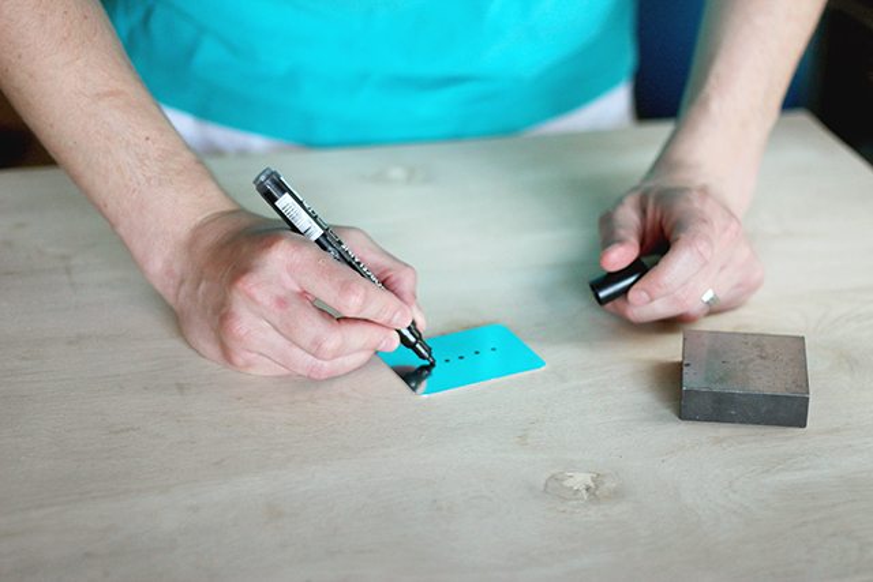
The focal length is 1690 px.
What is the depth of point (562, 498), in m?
0.699
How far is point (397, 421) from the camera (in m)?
0.745
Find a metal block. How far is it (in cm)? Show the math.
Location: (744, 378)
Edge pixels: (682, 371), (808, 386)
Size in pixels = sqrt((808 - 682)^2 + (386 - 371)^2) = 127 px
Actual size ≈ 5.6 cm
Depth = focal length * actual size / size in pixels = 1690 * 5.6 / 127 = 74.5 cm
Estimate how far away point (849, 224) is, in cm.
91.5
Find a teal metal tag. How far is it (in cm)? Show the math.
Location: (464, 360)
Edge pixels: (393, 370), (531, 350)
Size in pixels = sqrt((531 - 393)^2 + (370 - 350)^2) = 139 px
Actual size ≈ 6.5 cm
Depth = focal length * actual size / size in pixels = 1690 * 6.5 / 139 = 79.0 cm
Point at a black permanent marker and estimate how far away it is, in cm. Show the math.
Location: (325, 241)
Edge pixels: (261, 172), (433, 363)
Size in pixels = sqrt((433 - 261)^2 + (363 - 172)^2) = 257 px
Actual size ≈ 11.8 cm
Depth = focal length * actual size / size in pixels = 1690 * 11.8 / 257 = 77.6 cm
